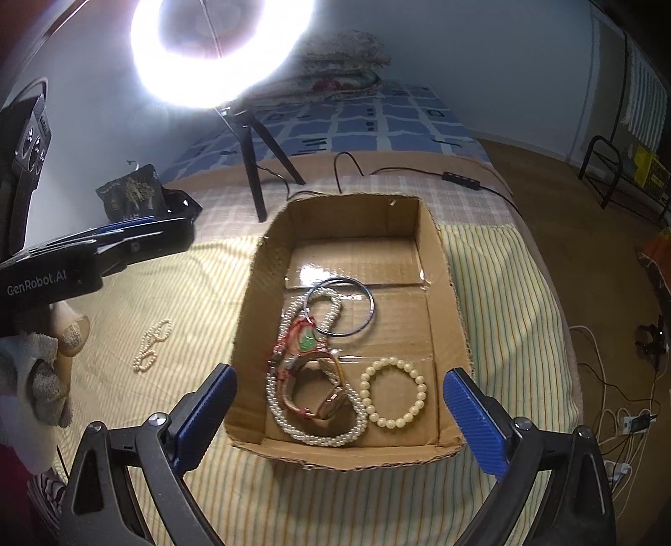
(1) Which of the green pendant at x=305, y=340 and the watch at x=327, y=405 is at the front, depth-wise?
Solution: watch
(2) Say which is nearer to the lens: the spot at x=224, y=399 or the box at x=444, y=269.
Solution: spot at x=224, y=399
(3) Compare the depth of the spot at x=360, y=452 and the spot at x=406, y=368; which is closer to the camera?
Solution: spot at x=360, y=452
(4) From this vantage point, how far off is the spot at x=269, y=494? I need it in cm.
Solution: 17.1
